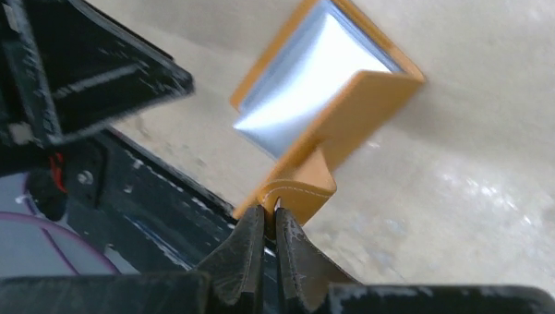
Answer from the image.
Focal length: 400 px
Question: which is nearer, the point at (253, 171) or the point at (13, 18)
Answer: The point at (13, 18)

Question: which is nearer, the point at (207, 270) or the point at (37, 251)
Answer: The point at (207, 270)

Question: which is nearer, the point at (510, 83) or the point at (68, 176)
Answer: The point at (510, 83)

